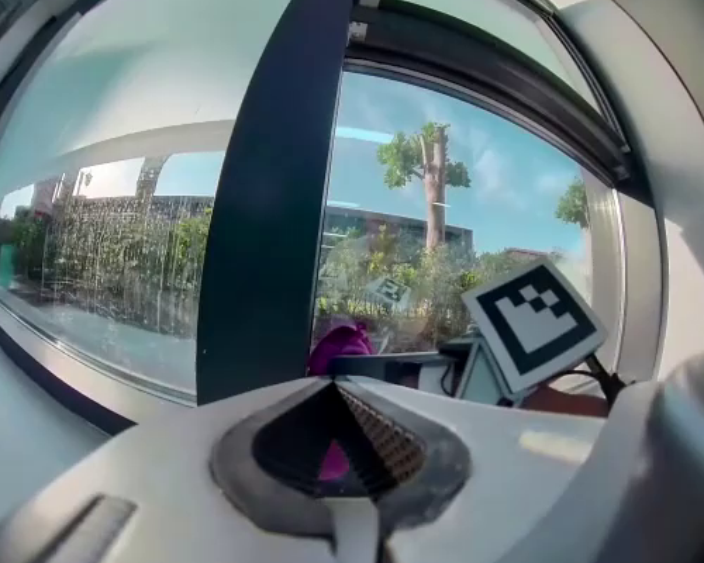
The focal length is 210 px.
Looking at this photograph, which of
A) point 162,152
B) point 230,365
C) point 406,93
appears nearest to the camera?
point 230,365

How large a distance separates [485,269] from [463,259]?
0.188ft

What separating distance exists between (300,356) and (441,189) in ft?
1.21

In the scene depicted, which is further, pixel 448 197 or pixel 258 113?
pixel 448 197

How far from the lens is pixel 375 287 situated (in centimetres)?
36.1

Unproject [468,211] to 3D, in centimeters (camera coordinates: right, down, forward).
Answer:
(22.5, -13.1, 37.5)

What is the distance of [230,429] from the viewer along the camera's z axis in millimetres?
55

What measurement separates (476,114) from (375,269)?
1.254 ft

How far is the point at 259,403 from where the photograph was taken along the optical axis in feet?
0.24

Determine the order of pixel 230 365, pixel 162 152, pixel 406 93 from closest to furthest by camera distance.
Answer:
1. pixel 230 365
2. pixel 162 152
3. pixel 406 93

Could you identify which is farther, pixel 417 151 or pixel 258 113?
pixel 417 151

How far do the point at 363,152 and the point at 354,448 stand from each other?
369 millimetres

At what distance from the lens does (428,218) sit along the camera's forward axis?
361mm

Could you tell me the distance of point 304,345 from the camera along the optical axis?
12.8 cm

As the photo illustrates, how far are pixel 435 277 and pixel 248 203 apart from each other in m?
0.34

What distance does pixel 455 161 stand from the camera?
0.35m

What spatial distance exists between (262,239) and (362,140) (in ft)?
0.94

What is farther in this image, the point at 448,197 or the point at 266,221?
the point at 448,197

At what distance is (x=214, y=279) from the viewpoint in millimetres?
119

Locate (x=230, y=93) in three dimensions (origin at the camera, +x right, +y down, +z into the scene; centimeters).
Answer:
(-17.6, -28.1, 22.0)

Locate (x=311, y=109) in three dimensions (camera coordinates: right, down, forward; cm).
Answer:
(-2.7, -12.7, 12.7)

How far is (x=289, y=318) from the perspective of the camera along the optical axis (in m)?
0.13

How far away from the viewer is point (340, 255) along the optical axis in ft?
1.12
